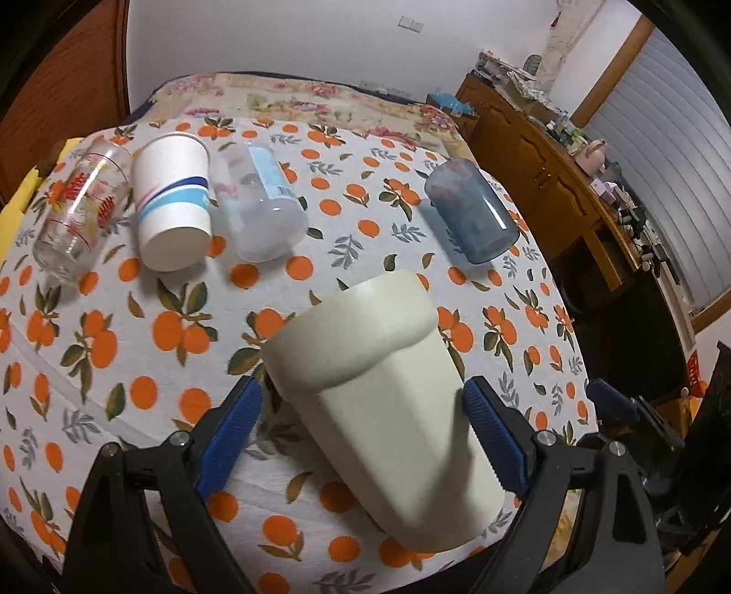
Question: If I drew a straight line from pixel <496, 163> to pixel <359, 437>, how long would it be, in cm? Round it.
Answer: 184 cm

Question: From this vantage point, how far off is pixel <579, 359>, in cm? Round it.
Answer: 28 cm

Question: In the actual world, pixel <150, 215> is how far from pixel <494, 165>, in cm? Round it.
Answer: 184 cm

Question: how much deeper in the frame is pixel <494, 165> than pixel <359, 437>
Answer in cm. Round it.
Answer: 137 cm

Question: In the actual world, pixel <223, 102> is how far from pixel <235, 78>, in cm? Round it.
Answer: 28 cm

